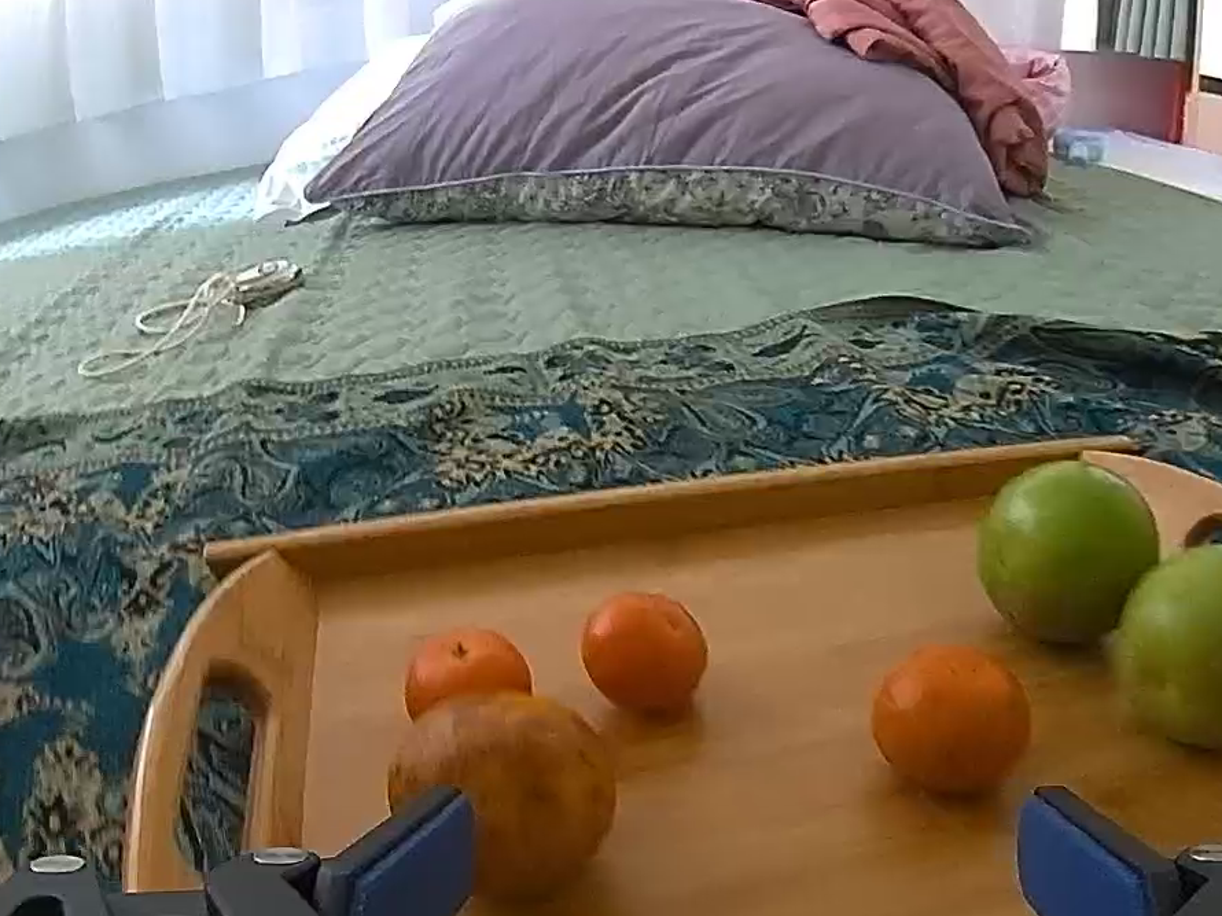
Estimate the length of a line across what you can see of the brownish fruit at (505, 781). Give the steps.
Actual size ≈ 4.7 cm
Edge pixels: (430, 710), (590, 862)
Apparent size = √((590 − 430)² + (862 − 710)²) = 221 px
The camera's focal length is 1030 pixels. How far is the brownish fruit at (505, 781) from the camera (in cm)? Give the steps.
Depth = focal length × actual size / apparent size = 1030 × 4.7 / 221 = 21.9 cm
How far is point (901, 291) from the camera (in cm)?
70.6
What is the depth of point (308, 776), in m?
0.256
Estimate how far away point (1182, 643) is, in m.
0.252
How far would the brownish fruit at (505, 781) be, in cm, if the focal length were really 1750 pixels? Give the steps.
Depth = focal length × actual size / apparent size = 1750 × 4.7 / 221 = 37.2 cm
